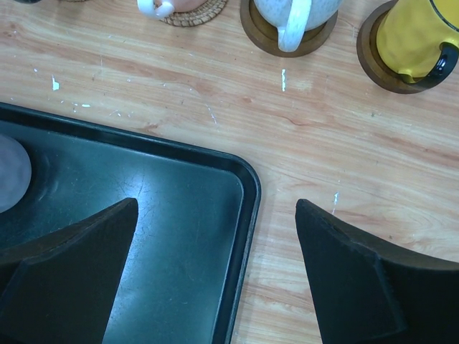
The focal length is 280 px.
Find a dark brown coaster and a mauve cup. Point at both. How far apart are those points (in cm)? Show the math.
Dark brown coaster: pixel (260, 31), depth ~ 30.7 cm
Mauve cup: pixel (15, 160), depth ~ 26.6 cm
Difference in the image plane ~ 28.1 cm
Depth difference = 30.7 - 26.6 = 4.1 cm
Total distance = sqrt(difference in the image plane**2 + depth difference**2) = sqrt(28.1**2 + 4.1**2) = 28.4 cm
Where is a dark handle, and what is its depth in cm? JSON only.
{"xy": [445, 64], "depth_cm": 22.9}
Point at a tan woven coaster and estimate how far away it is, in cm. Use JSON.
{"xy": [208, 11], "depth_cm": 31.3}
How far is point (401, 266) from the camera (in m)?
0.06
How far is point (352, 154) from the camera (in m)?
0.30
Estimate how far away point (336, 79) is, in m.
0.31
